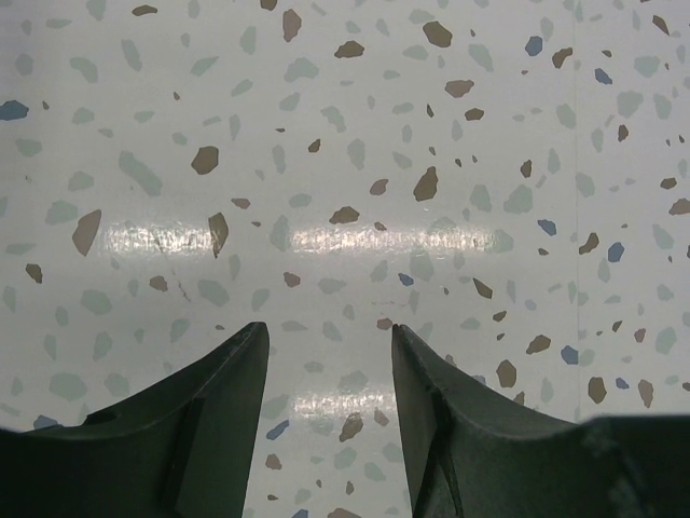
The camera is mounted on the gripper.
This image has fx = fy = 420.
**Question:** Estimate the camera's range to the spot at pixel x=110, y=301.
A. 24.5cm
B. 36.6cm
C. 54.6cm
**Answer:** A

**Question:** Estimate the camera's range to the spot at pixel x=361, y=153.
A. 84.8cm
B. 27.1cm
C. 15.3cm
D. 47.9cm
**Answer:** B

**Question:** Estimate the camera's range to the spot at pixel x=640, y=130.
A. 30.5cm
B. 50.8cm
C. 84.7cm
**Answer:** A

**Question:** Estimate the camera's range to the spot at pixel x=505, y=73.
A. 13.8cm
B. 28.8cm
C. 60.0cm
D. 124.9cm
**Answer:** B

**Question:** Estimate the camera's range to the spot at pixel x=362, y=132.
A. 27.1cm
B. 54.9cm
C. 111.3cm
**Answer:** A

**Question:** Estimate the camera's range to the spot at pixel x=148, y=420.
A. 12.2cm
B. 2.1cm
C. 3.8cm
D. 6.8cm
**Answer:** D

